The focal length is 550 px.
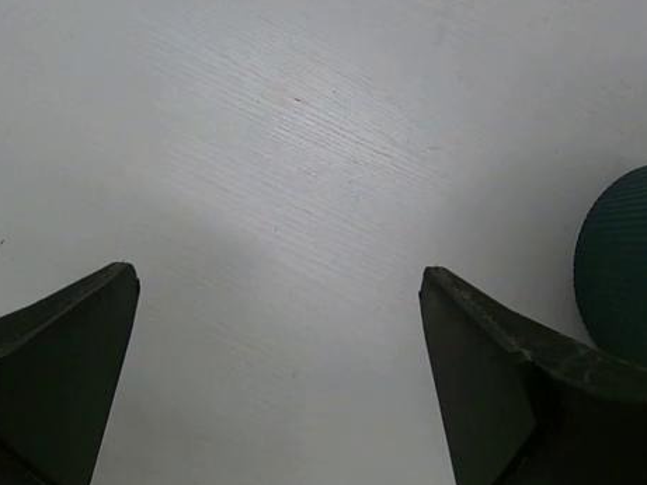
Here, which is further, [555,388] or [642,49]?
[642,49]

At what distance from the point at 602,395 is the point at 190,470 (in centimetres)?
32.6

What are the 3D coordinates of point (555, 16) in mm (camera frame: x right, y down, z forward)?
(167, -163, 395)

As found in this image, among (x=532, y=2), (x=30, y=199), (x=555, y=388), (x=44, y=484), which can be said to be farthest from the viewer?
(x=532, y=2)

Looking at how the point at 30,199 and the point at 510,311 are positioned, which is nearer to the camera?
the point at 510,311

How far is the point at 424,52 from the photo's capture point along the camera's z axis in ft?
1.224

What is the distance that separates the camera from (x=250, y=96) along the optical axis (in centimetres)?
34.7

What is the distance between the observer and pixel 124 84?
0.329 meters

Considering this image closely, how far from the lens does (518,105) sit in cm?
39.0

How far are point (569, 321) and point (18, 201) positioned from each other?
374 mm

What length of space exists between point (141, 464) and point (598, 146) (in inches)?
14.93

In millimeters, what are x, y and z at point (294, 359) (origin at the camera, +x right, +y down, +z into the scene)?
(-19, 75, 357)

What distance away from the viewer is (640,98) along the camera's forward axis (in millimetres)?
412

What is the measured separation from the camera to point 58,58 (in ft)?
1.049

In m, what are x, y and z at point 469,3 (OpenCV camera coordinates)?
(0.102, -0.167, 0.380)

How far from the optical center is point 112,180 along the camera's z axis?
329 millimetres

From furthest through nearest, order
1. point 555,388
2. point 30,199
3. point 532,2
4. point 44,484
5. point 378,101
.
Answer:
point 532,2 > point 378,101 > point 30,199 > point 44,484 > point 555,388

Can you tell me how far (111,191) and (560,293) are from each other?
1.025 ft

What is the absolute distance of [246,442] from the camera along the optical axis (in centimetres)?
35.1

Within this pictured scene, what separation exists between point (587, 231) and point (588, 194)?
0.031 meters

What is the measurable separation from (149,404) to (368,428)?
0.465 ft

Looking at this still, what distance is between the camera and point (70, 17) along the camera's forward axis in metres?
0.321
